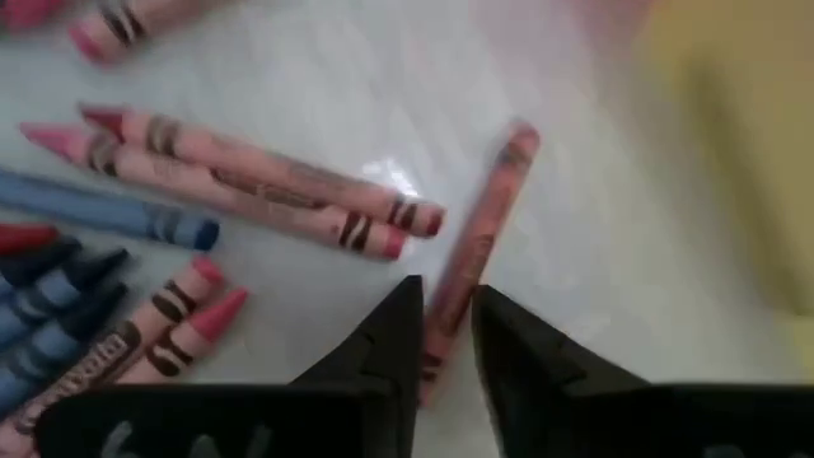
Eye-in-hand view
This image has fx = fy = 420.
The side of the gripper that the blue crayon @ (131, 216) is on is the left.
Aligning the claw with the pink crayon @ (314, 220) in the tool frame takes 3.4 centimetres left and 2.2 centimetres up.
To point right at the blue crayon @ (131, 216), the image-frame shift for the gripper is up.
The distance from the camera to the blue crayon @ (131, 216) is 9.6 centimetres.
